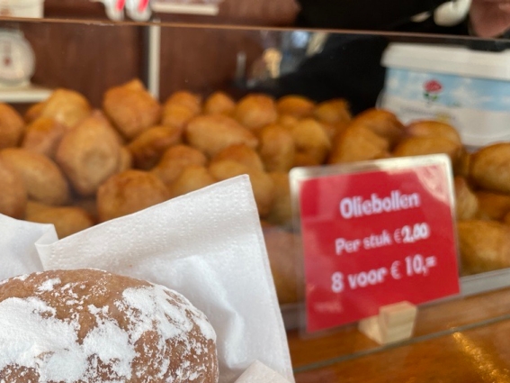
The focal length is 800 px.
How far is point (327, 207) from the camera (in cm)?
57.6
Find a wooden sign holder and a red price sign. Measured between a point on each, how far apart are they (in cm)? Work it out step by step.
Wooden sign holder: pixel (390, 323), depth ≈ 58.9 cm
Red price sign: pixel (376, 238), depth ≈ 59.8 cm
Offset in the image plane ≈ 6.4 cm
Depth offset = 59.8 - 58.9 = 0.9 cm
Distance = √(offset in the image plane² + depth offset²) = √(6.4² + 0.9²) = 6.5 cm
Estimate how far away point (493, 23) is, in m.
0.677
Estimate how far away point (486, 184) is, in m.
0.691
